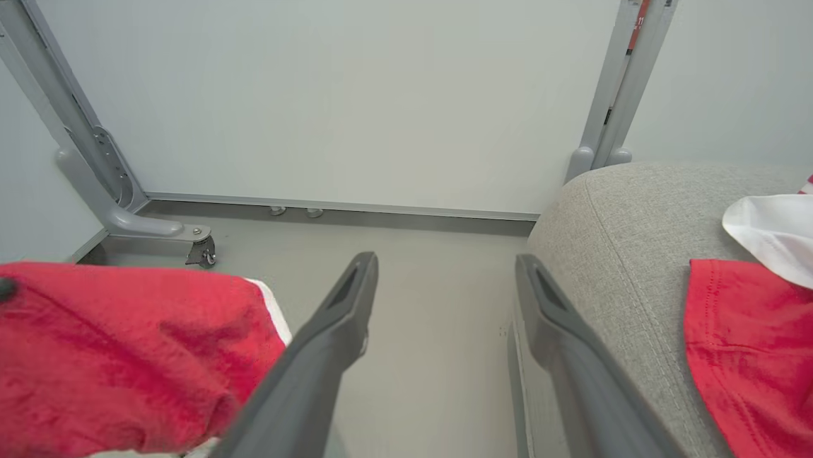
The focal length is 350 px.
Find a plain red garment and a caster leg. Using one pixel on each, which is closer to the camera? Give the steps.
Plain red garment: pixel (131, 351), depth ≈ 18.7 cm
Caster leg: pixel (203, 255), depth ≈ 72.8 cm
Depths: 18.7 < 72.8
Closer to the camera: plain red garment
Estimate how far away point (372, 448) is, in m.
0.487
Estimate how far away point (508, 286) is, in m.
0.715
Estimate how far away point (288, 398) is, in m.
0.065
